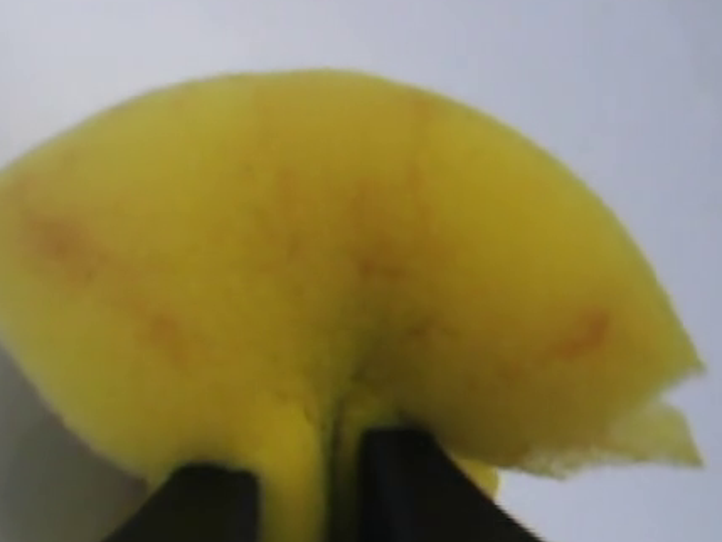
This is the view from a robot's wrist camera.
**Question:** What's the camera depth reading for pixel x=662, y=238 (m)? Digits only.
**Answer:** 0.229

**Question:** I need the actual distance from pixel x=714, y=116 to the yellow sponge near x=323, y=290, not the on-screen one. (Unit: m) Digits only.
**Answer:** 0.180

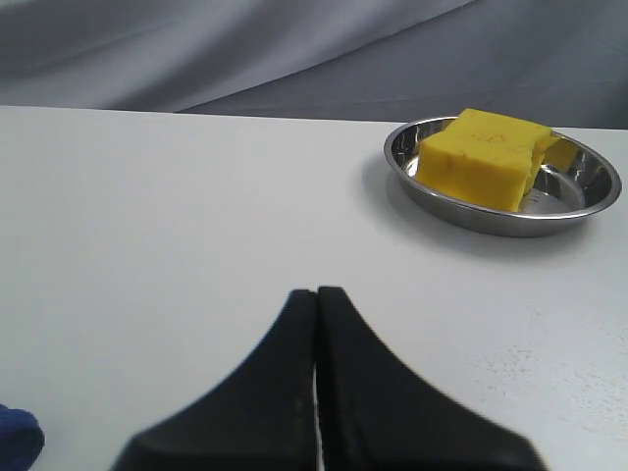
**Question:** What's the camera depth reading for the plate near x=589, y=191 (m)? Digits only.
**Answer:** 0.504

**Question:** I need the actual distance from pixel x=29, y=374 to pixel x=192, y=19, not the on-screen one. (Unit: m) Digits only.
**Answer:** 0.891

